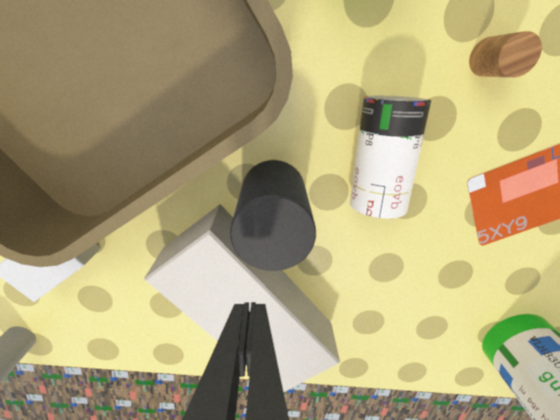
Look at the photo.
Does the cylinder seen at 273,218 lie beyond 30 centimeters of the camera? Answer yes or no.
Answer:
no
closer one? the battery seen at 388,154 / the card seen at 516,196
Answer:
That would be the battery.
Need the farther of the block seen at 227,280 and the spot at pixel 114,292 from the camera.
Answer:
The more distant is the spot at pixel 114,292.
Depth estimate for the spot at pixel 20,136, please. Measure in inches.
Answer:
6.9 inches or so.
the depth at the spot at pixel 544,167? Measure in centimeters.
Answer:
Estimated at 19.0 centimeters.
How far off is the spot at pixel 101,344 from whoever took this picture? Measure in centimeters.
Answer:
24.7 centimeters from the camera.
